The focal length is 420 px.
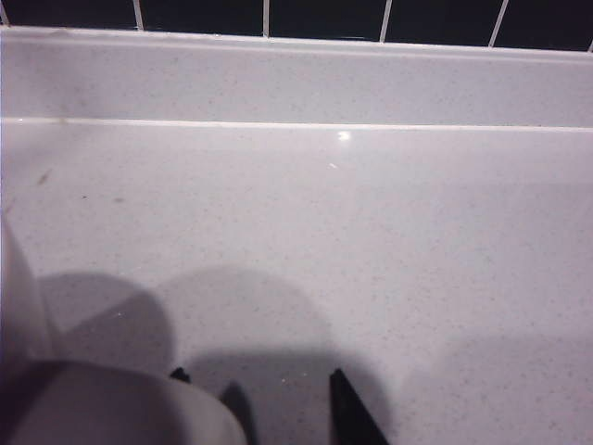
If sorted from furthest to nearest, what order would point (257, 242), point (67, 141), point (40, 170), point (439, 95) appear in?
point (439, 95) > point (67, 141) > point (40, 170) > point (257, 242)

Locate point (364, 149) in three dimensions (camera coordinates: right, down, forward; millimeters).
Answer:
(42, -48, 282)

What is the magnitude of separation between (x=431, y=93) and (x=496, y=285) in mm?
151

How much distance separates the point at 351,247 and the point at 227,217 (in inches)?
2.61

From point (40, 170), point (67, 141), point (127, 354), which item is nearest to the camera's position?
point (127, 354)

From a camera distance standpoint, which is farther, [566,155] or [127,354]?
[566,155]

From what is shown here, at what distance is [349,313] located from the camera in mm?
178

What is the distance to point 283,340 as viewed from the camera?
0.166 meters

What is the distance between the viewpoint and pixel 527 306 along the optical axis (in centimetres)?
18.9

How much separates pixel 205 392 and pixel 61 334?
0.201 feet

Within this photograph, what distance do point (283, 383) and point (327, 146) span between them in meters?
0.172

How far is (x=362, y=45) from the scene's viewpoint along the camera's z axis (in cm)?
27.4

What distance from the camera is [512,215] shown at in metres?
0.240

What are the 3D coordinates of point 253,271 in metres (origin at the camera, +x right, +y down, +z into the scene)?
(-0.022, 0.023, 0.193)

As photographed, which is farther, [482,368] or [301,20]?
[301,20]

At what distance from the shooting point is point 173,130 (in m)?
0.281

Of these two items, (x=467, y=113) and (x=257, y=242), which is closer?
(x=257, y=242)

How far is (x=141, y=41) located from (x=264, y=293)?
0.578 feet

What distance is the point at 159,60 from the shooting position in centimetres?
25.9

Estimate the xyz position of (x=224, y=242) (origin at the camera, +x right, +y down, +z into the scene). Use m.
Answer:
(-0.038, 0.010, 0.206)

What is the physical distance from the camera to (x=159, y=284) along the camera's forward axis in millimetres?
183

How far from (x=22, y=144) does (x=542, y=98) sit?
34.7 cm

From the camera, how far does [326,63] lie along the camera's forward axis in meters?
0.271
